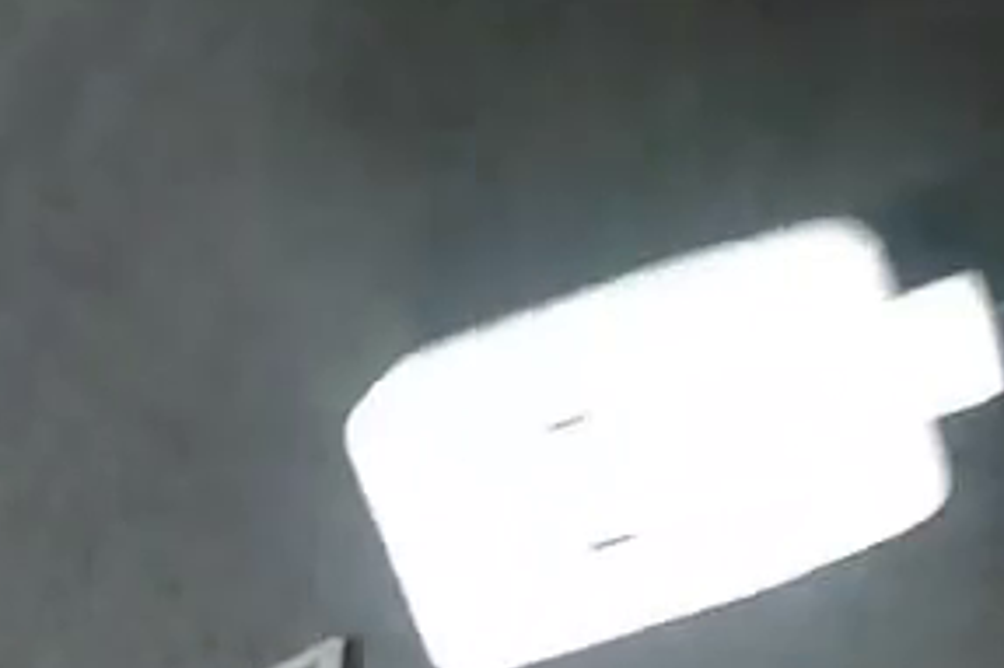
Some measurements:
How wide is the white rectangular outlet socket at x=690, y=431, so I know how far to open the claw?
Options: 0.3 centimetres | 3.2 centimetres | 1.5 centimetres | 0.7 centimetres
3.2 centimetres
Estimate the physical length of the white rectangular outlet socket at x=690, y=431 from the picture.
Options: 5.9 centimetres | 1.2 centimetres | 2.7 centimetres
5.9 centimetres
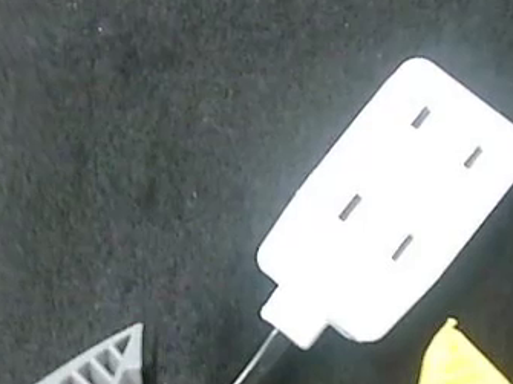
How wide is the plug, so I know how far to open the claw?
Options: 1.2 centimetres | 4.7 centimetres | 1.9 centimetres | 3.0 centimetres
3.0 centimetres
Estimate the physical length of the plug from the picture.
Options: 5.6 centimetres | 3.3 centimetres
5.6 centimetres
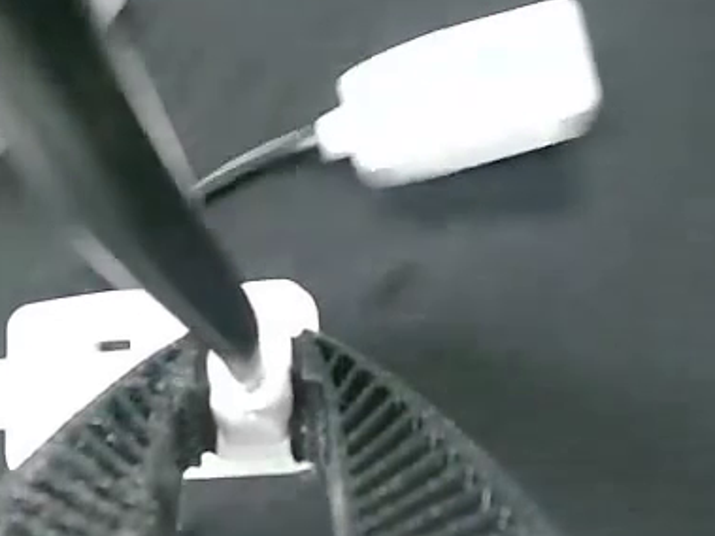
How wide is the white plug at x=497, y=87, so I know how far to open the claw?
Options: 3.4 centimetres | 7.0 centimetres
3.4 centimetres
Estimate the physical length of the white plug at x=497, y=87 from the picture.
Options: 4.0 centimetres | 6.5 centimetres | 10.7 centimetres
6.5 centimetres
